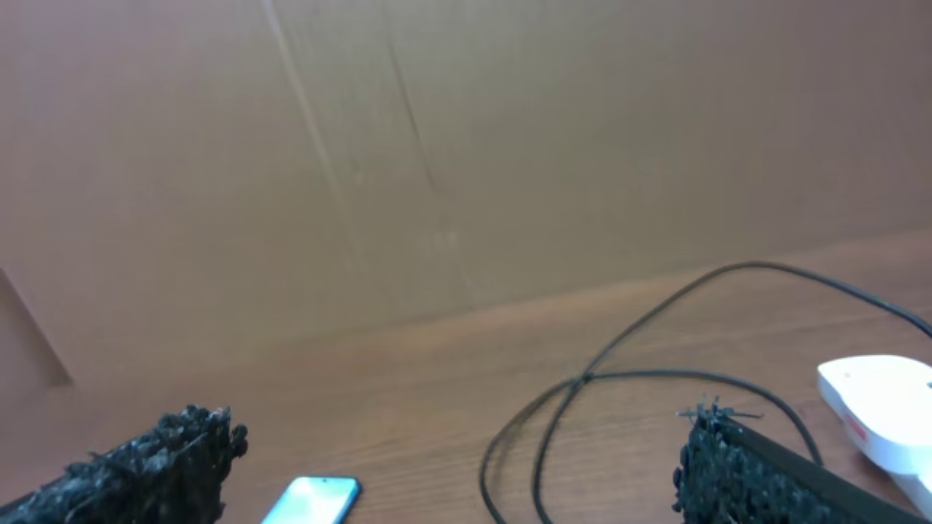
Q: What distance is the phone at x=318, y=497 from the camera at (inches)?
A: 15.8
Q: As the gripper's camera sees it, which way, up or down, to aim at the phone at x=318, y=497?
A: down
Q: how much to nudge the hand left or right for the phone at x=318, y=497
I need it in inches. Positive means left.
A: 4.9
